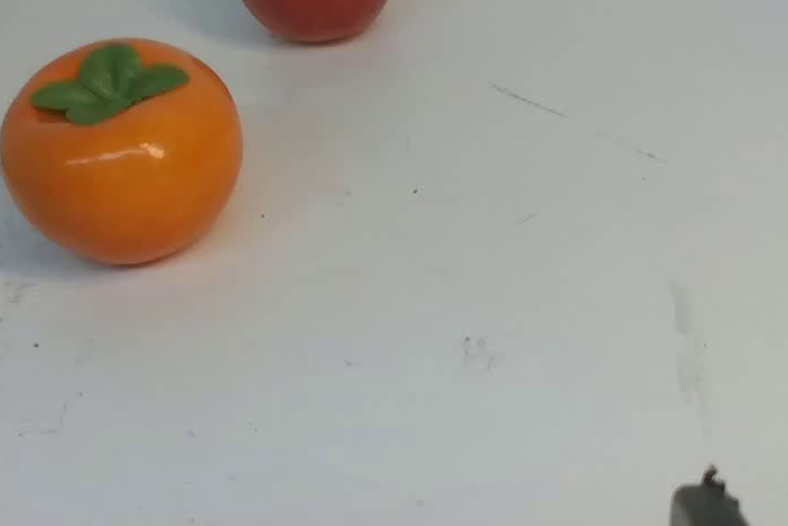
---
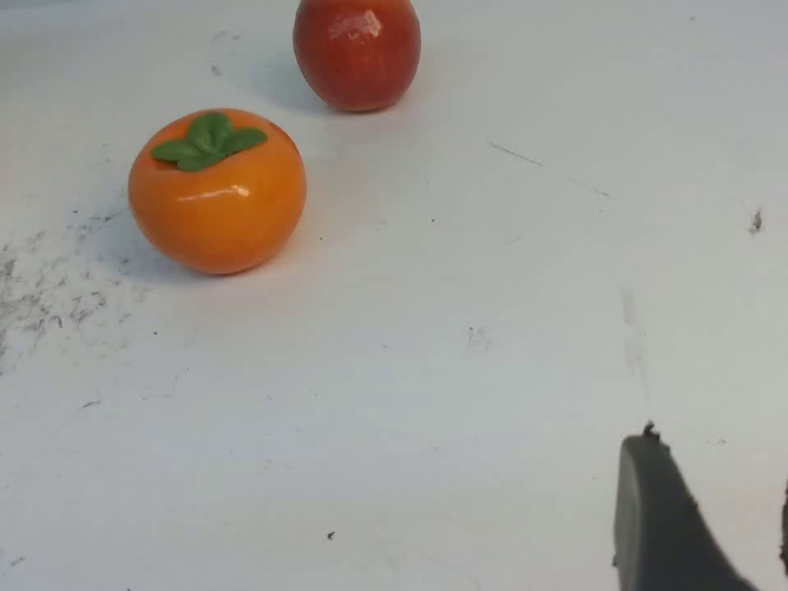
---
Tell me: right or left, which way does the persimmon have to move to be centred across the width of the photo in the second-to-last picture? right
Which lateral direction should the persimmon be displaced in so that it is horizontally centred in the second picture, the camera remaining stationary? right
